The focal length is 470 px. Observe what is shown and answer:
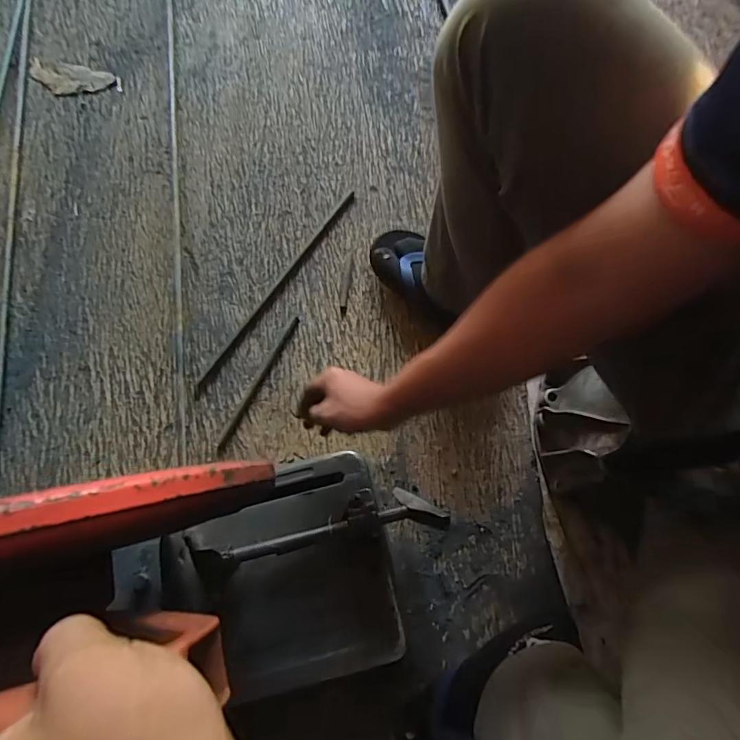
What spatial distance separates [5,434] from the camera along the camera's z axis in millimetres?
688

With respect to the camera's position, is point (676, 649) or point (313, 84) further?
point (313, 84)

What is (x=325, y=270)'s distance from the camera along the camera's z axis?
75.7cm

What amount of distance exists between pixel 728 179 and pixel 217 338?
0.645m

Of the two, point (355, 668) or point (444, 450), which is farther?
point (444, 450)

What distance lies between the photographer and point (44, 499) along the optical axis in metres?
0.228

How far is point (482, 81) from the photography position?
1.034 feet

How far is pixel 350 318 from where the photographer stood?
0.734 meters

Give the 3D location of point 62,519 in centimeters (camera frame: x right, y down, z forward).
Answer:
(-14.9, 7.2, 22.7)

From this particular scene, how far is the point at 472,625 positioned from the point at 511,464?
0.220 m

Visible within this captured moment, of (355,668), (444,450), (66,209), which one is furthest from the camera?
(66,209)

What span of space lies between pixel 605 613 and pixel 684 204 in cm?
56.0

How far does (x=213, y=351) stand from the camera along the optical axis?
0.718m

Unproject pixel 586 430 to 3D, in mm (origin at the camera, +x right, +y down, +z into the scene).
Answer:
(267, 74, 579)

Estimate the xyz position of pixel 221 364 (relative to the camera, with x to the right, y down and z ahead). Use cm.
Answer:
(-22.5, -0.8, 71.0)

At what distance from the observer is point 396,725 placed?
559 millimetres

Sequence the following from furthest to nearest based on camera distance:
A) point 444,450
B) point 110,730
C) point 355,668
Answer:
point 444,450
point 355,668
point 110,730

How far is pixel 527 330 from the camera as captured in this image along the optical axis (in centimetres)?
35.7

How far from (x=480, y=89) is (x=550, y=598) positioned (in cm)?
60.2

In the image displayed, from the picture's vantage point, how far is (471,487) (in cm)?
66.9

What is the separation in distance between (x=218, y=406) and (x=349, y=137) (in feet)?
1.679

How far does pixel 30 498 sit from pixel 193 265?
1.943 feet

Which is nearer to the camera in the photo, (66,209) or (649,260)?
(649,260)
